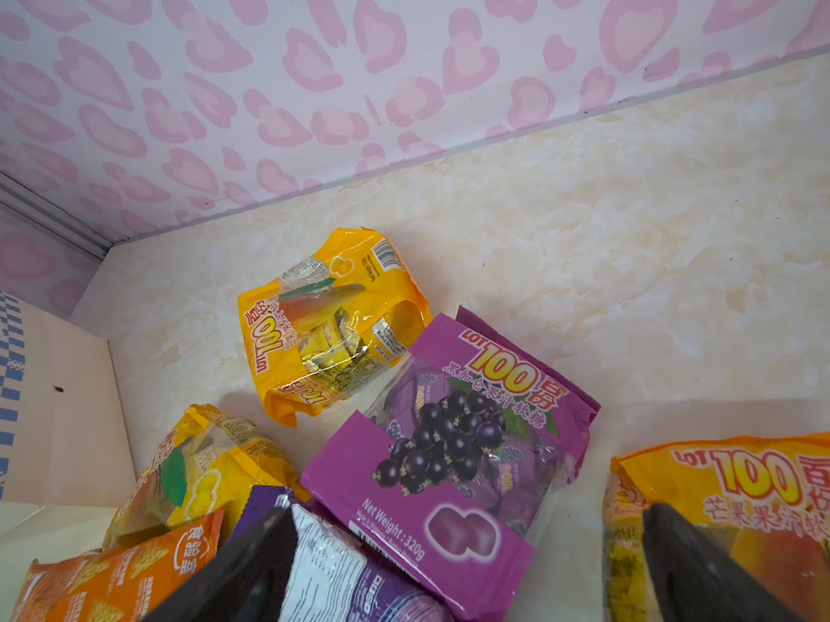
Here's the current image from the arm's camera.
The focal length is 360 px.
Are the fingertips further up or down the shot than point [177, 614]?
up

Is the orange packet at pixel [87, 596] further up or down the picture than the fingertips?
down

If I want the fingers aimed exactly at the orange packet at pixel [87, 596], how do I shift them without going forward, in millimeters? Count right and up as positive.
-226, -146

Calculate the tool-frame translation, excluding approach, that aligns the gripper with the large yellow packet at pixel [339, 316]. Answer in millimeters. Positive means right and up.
-103, -43

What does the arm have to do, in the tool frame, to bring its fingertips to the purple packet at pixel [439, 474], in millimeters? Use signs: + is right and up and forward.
-14, -77, 85

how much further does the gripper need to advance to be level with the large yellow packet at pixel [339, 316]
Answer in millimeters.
209

